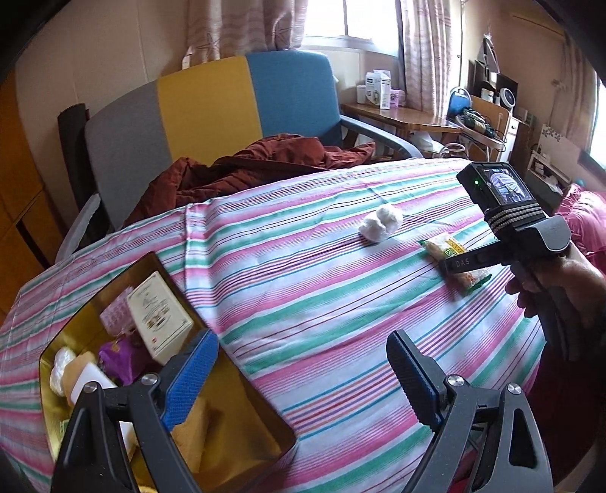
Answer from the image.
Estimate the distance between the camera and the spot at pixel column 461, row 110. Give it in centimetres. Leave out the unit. 129.2
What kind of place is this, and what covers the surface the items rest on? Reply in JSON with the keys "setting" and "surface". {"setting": "a room in a home", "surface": "a cloth with pink, green, white and blue stripes"}
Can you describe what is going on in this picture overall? Black grippers are positioned over a bed or table covered with a striped cloth, and a hand on the right holds one gripper device that has a small screen. A gold-coloured bin full of assorted items sits at the lower left, while a crumpled white item and a small packet lie on the cloth. Behind them are a padded backrest in grey, yellow and blue, a dark red cloth, a desk and curtained windows.
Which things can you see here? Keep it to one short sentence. I can see black grippers, a gold-coloured bin of items, a crumpled white item, a small packet, a dark red cloth, a padded backrest, a desk and curtains.
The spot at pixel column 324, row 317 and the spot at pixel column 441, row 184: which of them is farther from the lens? spot at pixel column 441, row 184
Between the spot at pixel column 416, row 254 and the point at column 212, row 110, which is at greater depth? point at column 212, row 110
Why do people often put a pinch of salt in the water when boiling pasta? It seasons the pasta as it cooks, so it tastes less bland.
